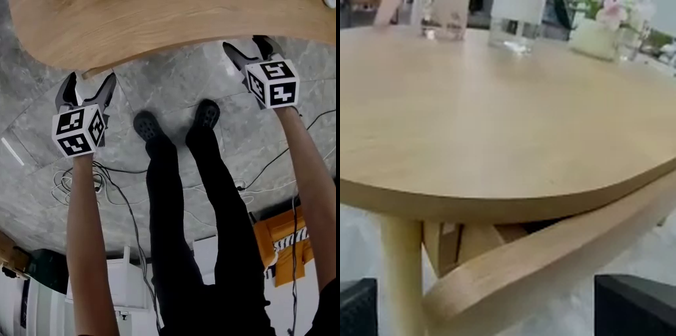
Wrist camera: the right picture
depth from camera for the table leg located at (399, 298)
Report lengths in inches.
8 inches
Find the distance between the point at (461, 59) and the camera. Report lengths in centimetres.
24 centimetres
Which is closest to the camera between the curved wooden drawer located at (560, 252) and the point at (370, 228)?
the curved wooden drawer located at (560, 252)
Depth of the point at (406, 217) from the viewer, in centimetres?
9 centimetres
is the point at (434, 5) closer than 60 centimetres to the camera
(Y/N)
Y
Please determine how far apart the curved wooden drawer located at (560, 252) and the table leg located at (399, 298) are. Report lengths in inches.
8 inches
